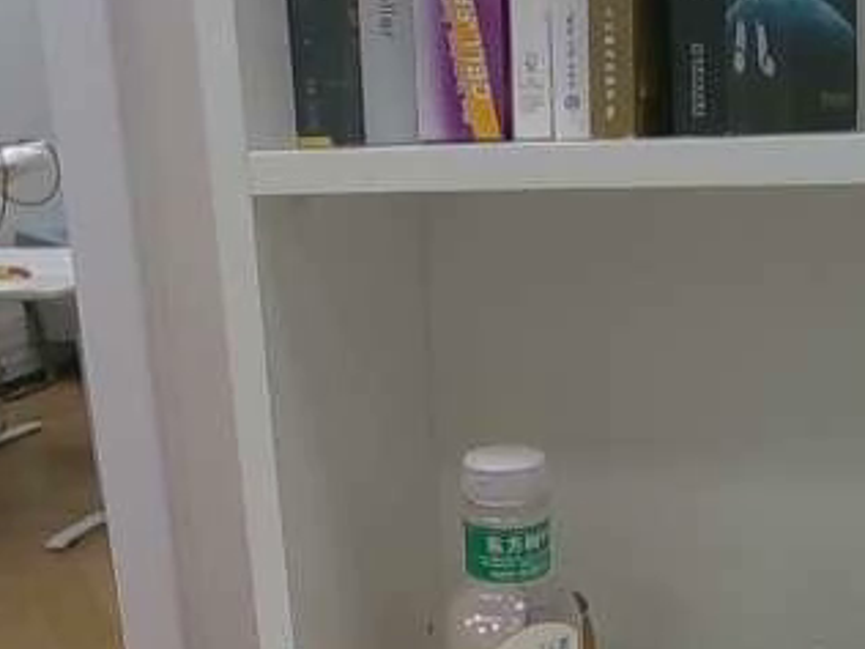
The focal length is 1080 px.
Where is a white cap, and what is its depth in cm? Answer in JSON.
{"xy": [510, 472], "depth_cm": 49.2}
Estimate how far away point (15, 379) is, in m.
4.880
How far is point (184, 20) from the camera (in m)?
0.681
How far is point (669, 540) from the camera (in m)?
0.706
